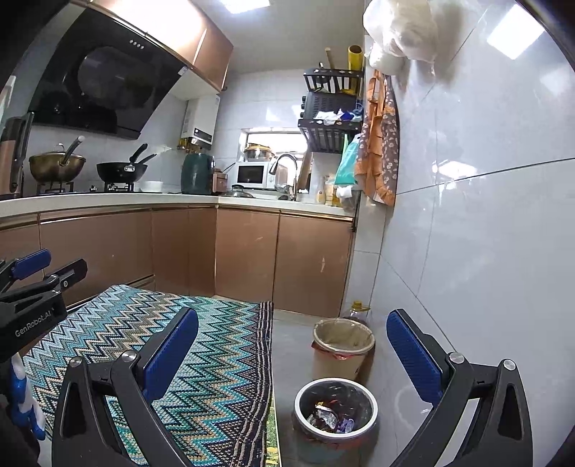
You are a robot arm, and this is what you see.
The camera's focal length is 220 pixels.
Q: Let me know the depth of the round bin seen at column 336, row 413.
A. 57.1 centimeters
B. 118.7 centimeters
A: A
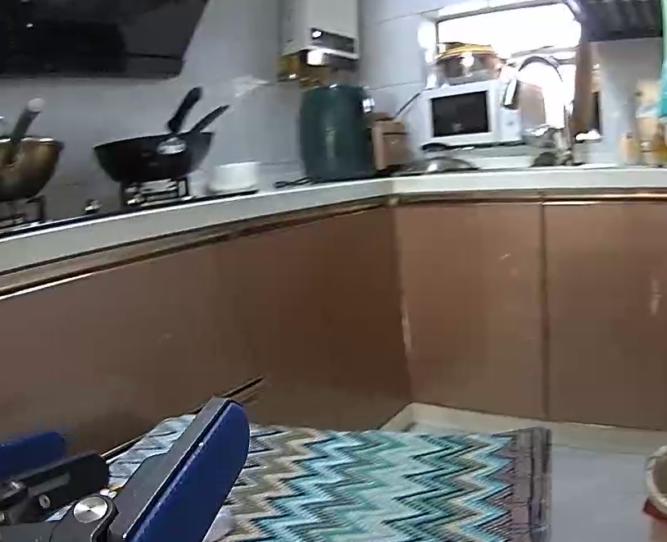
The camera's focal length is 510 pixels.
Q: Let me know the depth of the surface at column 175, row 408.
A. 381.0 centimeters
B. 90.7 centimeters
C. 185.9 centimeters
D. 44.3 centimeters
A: B
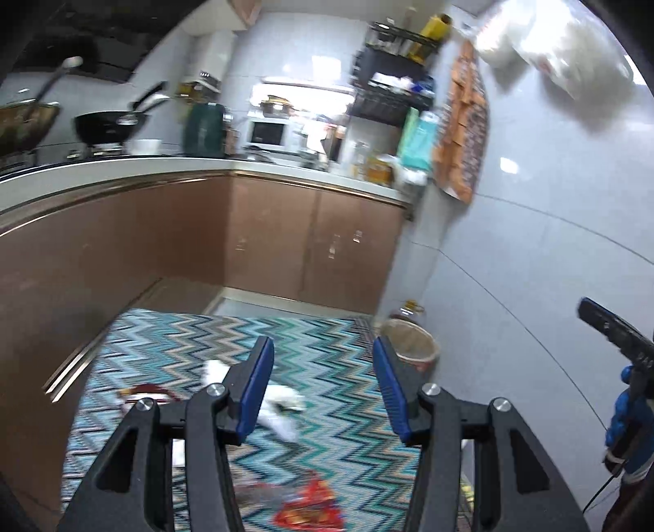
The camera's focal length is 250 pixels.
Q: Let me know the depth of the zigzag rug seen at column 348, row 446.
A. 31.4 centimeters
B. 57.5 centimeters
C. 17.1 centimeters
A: A
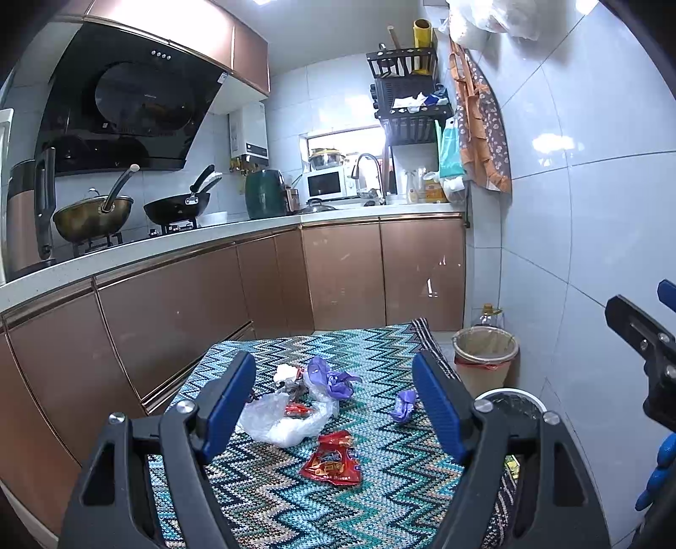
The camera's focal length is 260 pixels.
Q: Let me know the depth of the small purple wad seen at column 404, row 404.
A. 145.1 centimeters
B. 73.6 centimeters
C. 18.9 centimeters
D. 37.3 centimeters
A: D
